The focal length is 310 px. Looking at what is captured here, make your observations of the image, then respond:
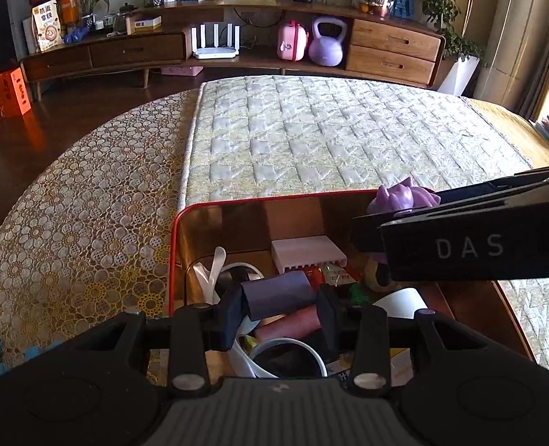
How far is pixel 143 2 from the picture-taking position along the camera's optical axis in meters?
1.30

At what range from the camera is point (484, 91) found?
144.0cm

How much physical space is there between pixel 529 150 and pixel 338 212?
1.620 ft

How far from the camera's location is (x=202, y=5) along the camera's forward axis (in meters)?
1.26

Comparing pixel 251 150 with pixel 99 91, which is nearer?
pixel 251 150

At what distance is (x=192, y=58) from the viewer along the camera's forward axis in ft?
4.73

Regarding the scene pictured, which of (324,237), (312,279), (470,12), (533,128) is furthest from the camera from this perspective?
(470,12)

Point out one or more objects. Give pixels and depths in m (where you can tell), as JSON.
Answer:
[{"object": "toy", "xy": [403, 198], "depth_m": 0.145}, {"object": "white ring", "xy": [283, 355]}, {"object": "lace tablecloth", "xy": [77, 223]}, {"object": "TV cabinet", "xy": [242, 45], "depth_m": 1.581}, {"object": "purple block", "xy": [277, 293], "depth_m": 0.142}, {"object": "red-rimmed metal tin", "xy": [184, 227], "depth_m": 0.177}]

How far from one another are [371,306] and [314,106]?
0.36m

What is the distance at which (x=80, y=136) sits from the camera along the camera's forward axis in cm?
121.2

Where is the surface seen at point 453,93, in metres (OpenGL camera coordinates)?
(1.039, 0.748, -1.464)

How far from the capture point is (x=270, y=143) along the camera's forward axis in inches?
13.22

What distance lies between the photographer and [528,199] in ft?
0.19

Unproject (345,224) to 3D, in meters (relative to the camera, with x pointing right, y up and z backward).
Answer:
(0.050, -0.001, -0.215)

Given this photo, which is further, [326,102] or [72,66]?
[72,66]

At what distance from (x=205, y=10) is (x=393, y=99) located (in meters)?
1.39

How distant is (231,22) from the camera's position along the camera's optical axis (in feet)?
4.75

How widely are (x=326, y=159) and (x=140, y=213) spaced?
0.20 m
